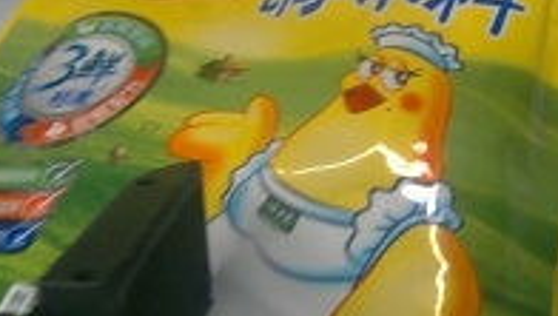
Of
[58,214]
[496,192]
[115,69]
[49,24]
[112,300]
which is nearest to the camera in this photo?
[112,300]

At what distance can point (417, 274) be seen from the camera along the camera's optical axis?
0.10 m

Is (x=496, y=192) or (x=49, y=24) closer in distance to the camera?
(x=496, y=192)

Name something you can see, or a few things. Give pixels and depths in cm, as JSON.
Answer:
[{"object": "pouch", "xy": [320, 115], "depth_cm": 11.6}]

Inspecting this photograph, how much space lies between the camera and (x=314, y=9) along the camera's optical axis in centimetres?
13.3

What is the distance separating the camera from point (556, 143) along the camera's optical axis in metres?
0.11

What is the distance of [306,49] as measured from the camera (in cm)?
12.7

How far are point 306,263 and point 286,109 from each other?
33 mm

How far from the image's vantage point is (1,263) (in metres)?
0.12

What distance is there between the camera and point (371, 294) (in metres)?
0.10

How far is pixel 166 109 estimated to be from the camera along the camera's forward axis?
132 mm

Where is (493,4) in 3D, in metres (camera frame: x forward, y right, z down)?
(0.120, 0.043, -0.031)

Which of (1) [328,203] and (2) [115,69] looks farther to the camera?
(2) [115,69]

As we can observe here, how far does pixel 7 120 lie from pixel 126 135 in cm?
3.6

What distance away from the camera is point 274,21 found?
135 millimetres

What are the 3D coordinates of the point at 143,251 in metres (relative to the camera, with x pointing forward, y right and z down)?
(0.071, -0.015, 0.011)

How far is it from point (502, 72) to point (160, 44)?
7.7cm

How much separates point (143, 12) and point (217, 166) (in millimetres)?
57
